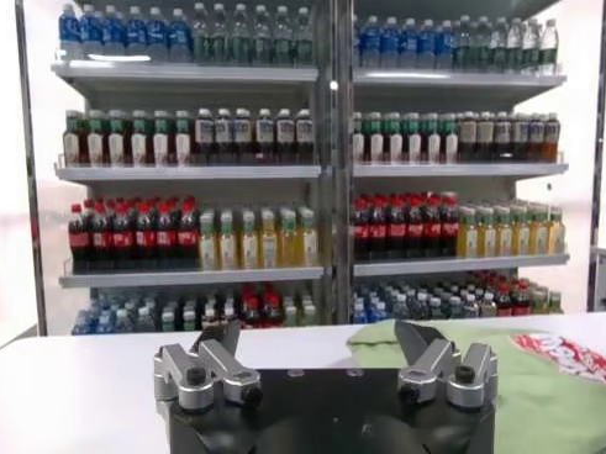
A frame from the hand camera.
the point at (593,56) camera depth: 1.59 m
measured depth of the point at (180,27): 1.35 m
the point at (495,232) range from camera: 1.55 m
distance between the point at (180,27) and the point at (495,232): 1.35 m
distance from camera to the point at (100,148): 1.32 m
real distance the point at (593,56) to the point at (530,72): 0.24 m
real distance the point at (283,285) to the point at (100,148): 0.83 m
